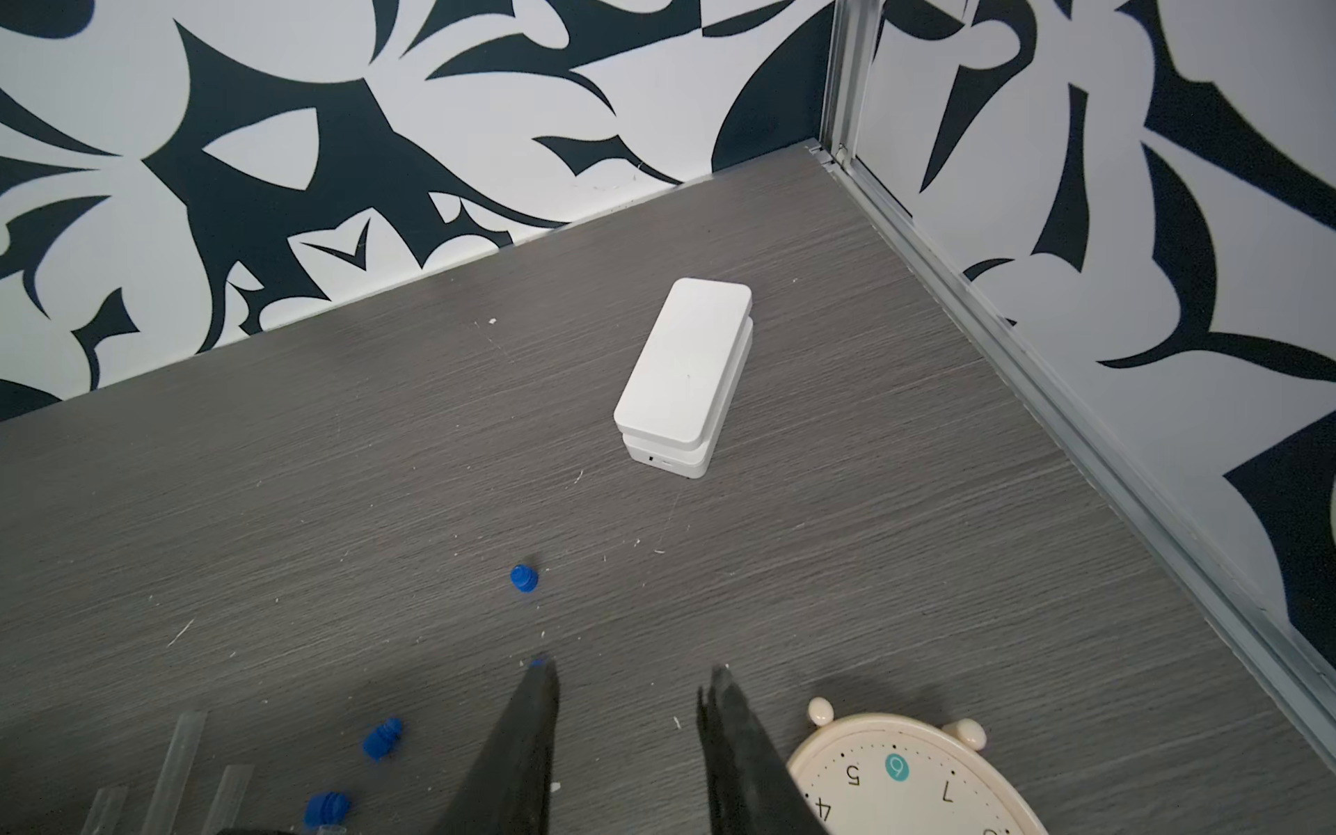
The longest measurement of the white box is around 149 millimeters.
Between the white box and the cream clock, the one that lies farther from the camera is the white box.
Side to side, the width of the white box is about 77 millimeters.
